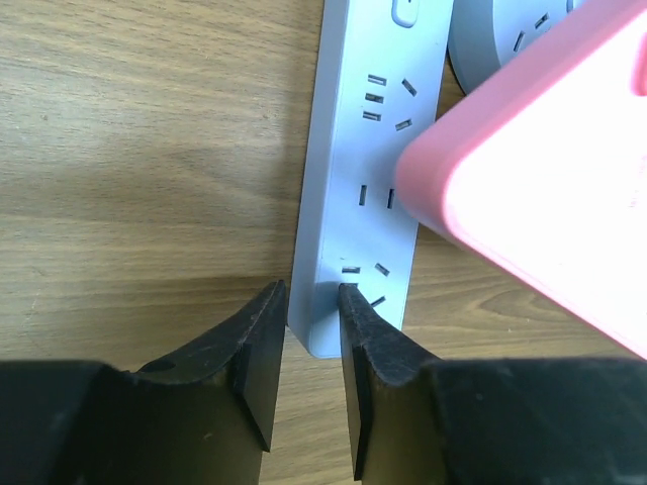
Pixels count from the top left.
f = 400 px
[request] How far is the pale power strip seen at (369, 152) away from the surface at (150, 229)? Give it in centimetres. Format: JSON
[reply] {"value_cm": 8.5}
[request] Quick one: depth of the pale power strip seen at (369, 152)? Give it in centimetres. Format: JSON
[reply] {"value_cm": 14.6}
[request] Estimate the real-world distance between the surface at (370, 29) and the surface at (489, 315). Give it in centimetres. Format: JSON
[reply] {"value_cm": 16.8}
